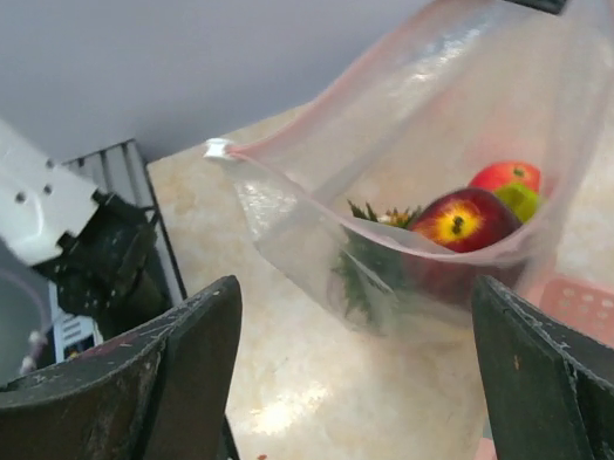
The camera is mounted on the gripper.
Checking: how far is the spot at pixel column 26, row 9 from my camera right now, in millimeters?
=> 598 mm
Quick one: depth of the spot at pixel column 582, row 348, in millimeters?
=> 87 mm
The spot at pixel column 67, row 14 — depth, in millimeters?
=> 616 mm
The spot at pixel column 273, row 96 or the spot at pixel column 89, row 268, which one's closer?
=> the spot at pixel column 89, row 268
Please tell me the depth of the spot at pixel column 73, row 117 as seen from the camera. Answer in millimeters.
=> 701 mm
